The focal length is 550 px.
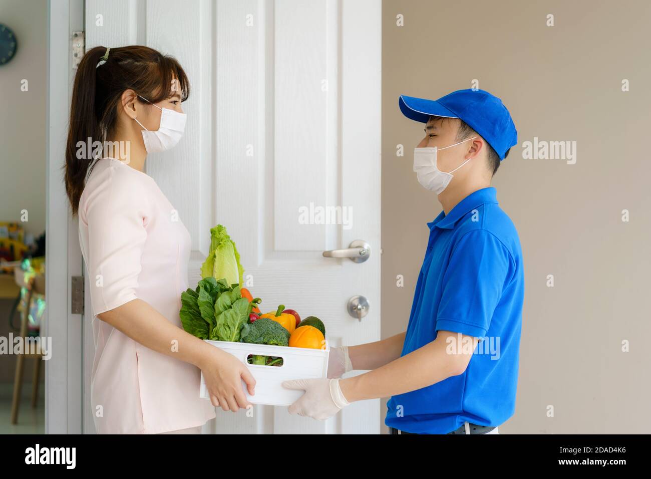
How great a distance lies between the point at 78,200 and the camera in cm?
149

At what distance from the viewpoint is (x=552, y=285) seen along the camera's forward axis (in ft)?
6.50

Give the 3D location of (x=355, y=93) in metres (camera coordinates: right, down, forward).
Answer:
(0.10, -0.46, 1.73)

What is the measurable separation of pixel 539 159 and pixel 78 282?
1.64 metres

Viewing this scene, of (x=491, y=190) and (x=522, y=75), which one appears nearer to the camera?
(x=491, y=190)

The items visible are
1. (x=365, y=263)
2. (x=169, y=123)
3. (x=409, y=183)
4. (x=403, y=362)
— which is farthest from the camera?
(x=409, y=183)

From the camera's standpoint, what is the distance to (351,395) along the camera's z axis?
1195 millimetres

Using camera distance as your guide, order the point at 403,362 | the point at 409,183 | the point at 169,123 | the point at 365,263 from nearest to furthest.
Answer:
the point at 403,362 → the point at 169,123 → the point at 365,263 → the point at 409,183

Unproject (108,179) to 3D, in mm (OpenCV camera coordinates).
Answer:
(-502, -140, 1269)

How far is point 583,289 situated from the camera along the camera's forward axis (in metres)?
1.97

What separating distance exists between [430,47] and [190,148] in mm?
994

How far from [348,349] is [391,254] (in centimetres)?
69

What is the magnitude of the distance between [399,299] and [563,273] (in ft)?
1.97

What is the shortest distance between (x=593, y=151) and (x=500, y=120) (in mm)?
906

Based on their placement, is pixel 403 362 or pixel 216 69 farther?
pixel 216 69

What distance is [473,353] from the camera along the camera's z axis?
116 cm

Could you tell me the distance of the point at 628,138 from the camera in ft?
6.39

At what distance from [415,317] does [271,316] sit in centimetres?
35

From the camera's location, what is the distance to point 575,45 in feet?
6.47

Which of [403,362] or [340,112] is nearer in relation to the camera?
[403,362]

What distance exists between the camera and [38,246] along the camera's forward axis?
1849 mm

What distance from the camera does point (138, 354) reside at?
1.29 metres
